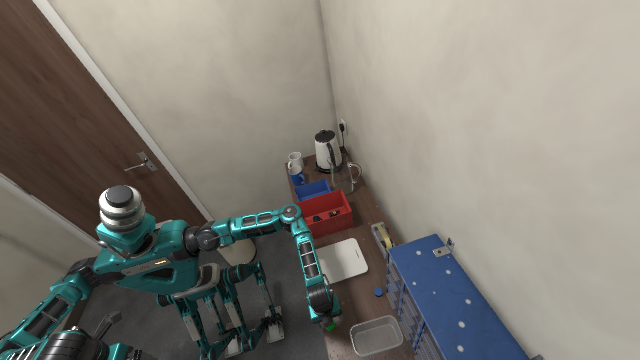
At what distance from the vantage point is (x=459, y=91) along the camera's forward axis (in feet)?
1.564

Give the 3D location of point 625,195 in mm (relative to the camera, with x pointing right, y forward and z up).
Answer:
(342, 274, -17)

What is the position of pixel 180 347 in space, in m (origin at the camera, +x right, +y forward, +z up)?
(-0.950, 1.668, -1.141)

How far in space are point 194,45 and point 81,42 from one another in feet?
1.558

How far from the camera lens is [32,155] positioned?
1372 mm

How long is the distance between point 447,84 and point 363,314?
0.793 m

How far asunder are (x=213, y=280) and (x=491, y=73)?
121.1 centimetres

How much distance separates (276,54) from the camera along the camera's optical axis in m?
1.343

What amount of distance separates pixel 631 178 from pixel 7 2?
189.5 centimetres

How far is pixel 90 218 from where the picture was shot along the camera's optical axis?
5.646ft

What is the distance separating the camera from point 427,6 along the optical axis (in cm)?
49.4

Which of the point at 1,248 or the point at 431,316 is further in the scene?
the point at 1,248

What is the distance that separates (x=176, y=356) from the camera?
163.2 centimetres

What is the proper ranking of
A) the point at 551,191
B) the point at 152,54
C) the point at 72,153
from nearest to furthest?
the point at 551,191 → the point at 152,54 → the point at 72,153

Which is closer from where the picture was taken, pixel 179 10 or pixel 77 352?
pixel 77 352

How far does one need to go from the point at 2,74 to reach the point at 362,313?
189.6 cm

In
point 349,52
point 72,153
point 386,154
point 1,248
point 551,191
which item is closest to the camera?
point 551,191

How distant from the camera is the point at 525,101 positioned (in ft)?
1.163

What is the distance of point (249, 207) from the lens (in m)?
2.017

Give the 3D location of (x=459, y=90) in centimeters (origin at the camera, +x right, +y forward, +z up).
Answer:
(27.1, 47.6, 17.4)

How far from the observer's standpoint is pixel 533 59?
0.327m

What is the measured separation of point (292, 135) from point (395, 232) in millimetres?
944
